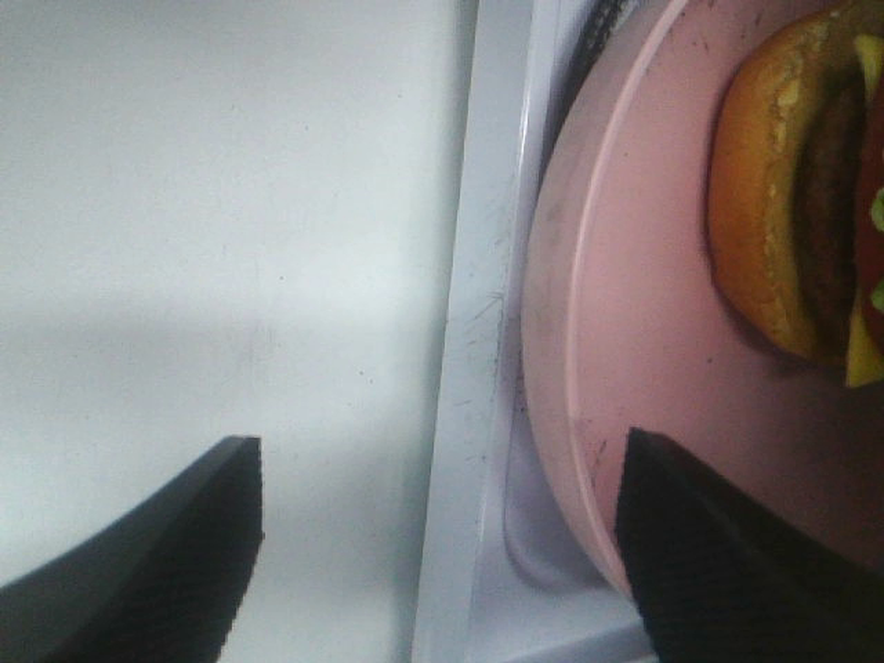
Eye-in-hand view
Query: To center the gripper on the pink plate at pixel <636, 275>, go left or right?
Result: right
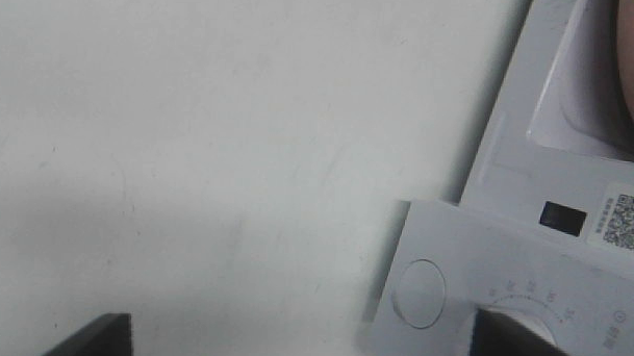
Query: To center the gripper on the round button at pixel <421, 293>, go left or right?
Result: right
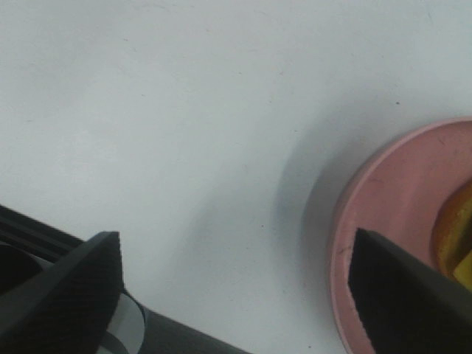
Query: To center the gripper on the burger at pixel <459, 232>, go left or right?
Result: right
